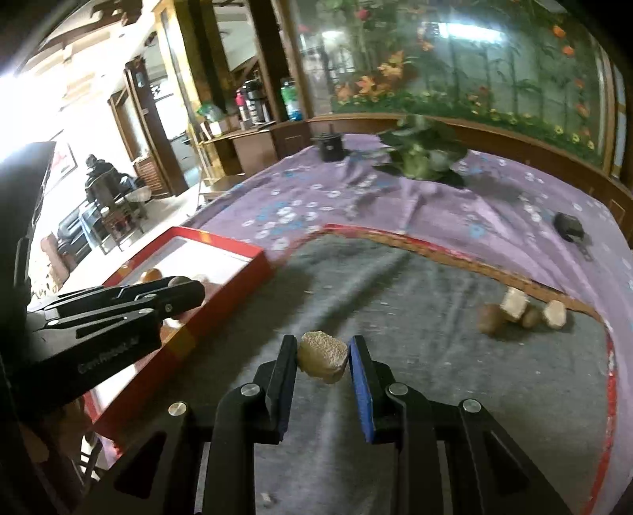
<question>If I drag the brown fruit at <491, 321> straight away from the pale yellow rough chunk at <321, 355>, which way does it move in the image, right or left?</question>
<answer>right</answer>
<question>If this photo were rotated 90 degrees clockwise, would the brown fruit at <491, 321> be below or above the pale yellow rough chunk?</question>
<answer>below</answer>
